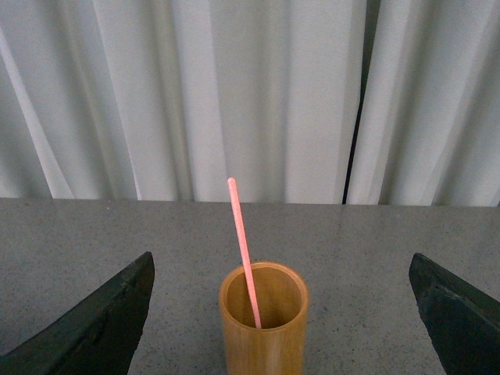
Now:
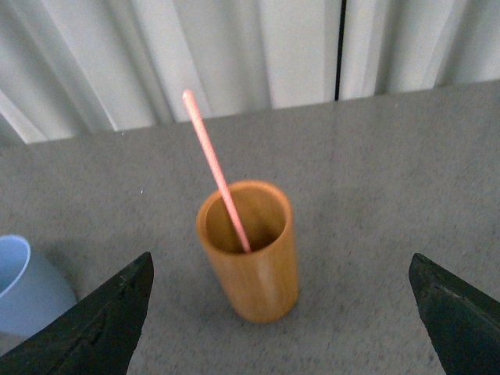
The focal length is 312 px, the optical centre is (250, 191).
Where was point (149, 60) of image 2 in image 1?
[185, 145]
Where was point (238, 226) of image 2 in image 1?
[254, 302]
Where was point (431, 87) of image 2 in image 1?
[429, 204]
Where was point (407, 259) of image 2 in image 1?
[410, 366]
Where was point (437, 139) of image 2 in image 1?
[436, 251]
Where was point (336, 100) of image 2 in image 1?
[343, 204]
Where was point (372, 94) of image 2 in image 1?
[376, 203]
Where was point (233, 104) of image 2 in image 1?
[250, 193]
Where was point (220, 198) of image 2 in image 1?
[243, 273]
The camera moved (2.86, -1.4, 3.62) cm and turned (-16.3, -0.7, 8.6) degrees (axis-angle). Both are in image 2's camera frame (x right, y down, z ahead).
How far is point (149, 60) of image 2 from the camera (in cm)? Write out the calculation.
In image 1: (185, 145)
Lens distortion: small
Corrected for the turn = (185, 145) rotated by (16.3, 0.7, -8.6) degrees = (170, 60)
Parallax in x = 170 − 149 = 21 px
Pixels from centre = 170 − 250 = -80 px
Depth = (focal length × move right − pixels from centre × move ahead) ÷ parallax = (312 × 2.86 − (-80) × 3.62) ÷ 21 = (892.32 − (-289.6)) ÷ 21 = 1181.92 ÷ 21 = 56.3 cm
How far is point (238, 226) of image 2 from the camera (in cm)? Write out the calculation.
In image 1: (254, 302)
Lens distortion: small
Corrected for the turn = (254, 302) rotated by (16.3, 0.7, -8.6) degrees = (267, 207)
Parallax in x = 267 − 238 = 29 px
Pixels from centre = 267 − 250 = 17 px
Depth = (focal length × move right − pixels from centre × move ahead) ÷ parallax = (312 × 2.86 − 17 × 3.62) ÷ 29 = (892.32 − 61.54) ÷ 29 = 830.78 ÷ 29 = 28.6 cm
